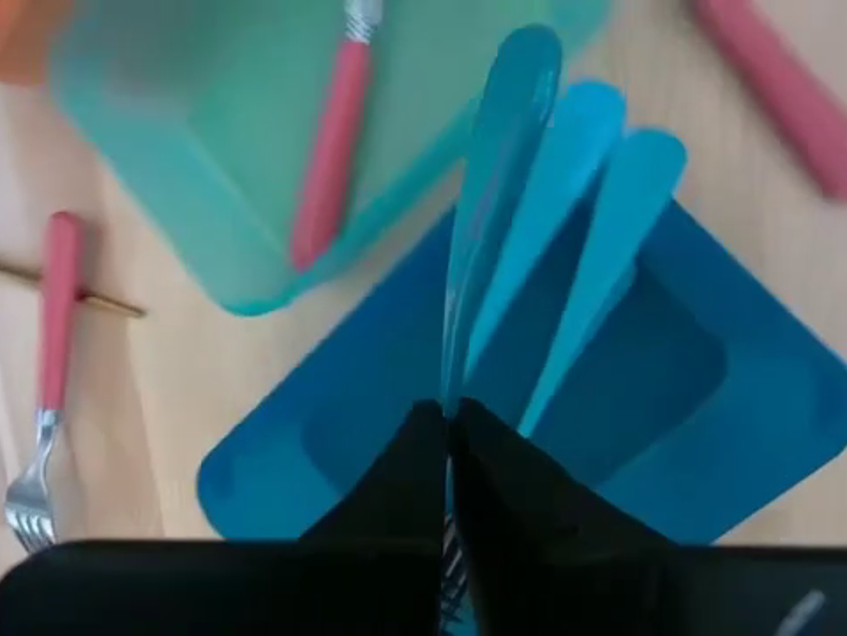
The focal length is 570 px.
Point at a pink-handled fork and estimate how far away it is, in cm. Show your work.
Pixel: (334, 131)
Endpoints: (318, 130), (359, 140)
Apparent size = √((359 - 318)² + (140 - 130)²) = 42 px
True size ≈ 1.7 cm
Depth = focal length × true size / apparent size = 570 × 1.7 / 42 = 23.1 cm
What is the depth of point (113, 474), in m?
0.294
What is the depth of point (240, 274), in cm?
21.2
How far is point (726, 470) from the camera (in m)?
0.205
